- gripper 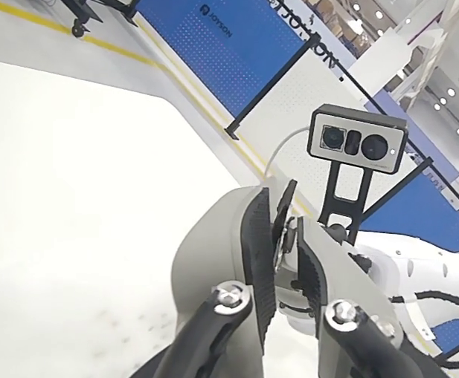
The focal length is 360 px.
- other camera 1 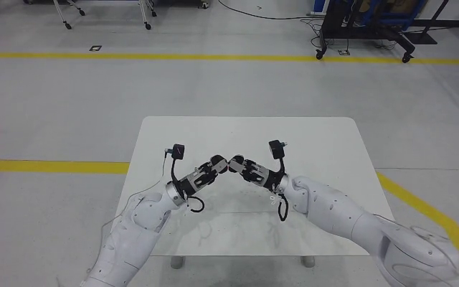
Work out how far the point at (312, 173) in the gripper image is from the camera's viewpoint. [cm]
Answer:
322.3
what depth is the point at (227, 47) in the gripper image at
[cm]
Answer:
336.6
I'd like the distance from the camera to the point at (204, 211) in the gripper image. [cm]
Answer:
59.1
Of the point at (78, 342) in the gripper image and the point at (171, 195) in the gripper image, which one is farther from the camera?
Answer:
point at (171, 195) in the gripper image
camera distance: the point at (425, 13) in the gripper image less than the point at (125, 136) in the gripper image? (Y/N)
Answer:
N
